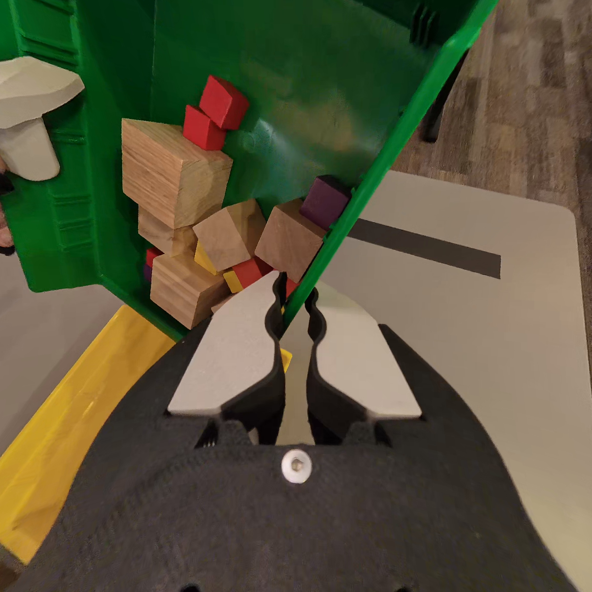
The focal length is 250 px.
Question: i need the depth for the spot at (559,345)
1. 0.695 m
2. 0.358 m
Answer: 2

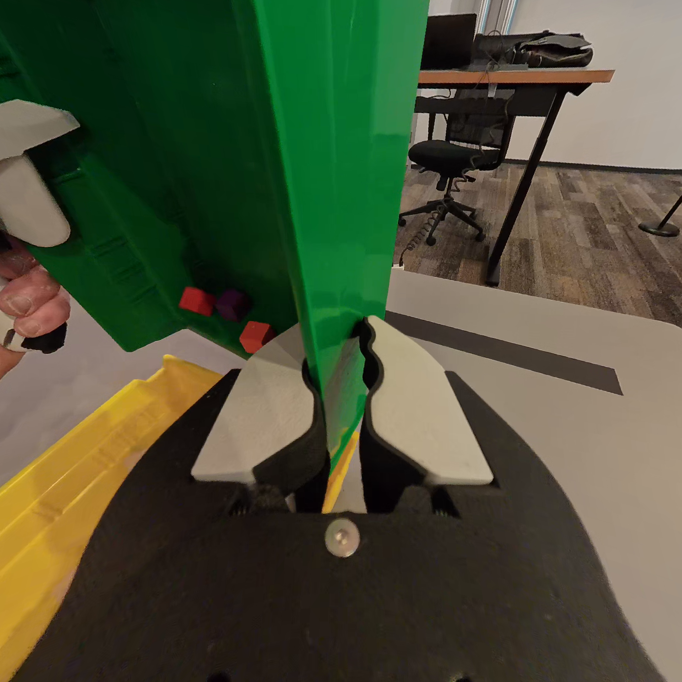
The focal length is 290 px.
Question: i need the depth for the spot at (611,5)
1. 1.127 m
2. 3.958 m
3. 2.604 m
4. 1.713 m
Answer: 3

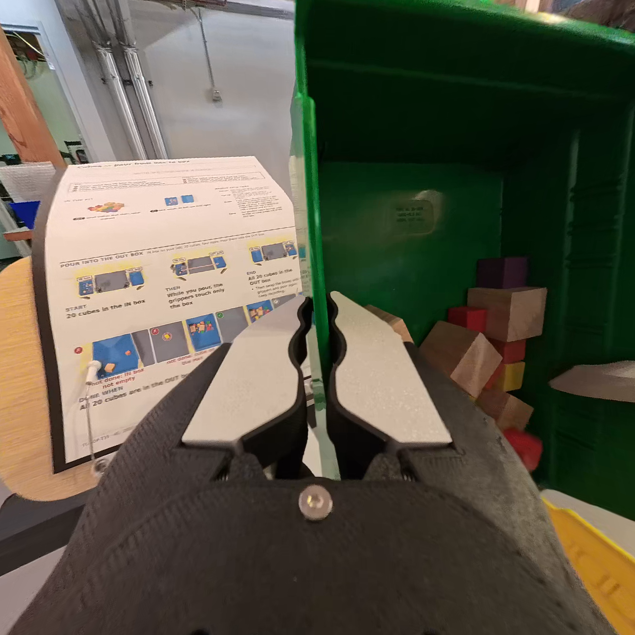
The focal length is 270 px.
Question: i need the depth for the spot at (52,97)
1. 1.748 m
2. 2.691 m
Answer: 2

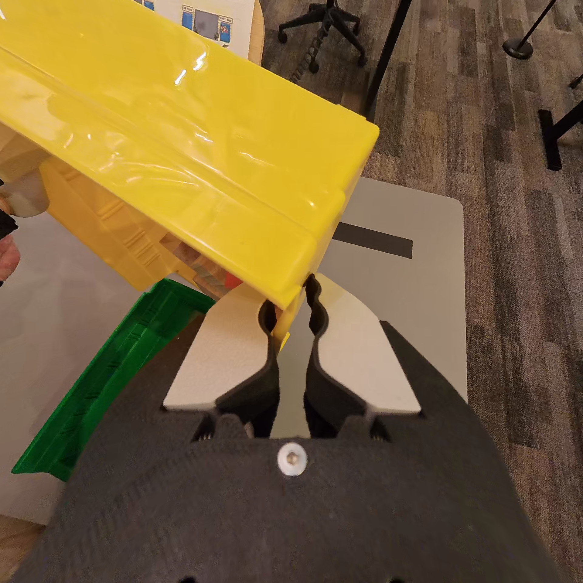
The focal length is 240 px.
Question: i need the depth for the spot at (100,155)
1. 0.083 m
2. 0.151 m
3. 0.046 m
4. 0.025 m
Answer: 1

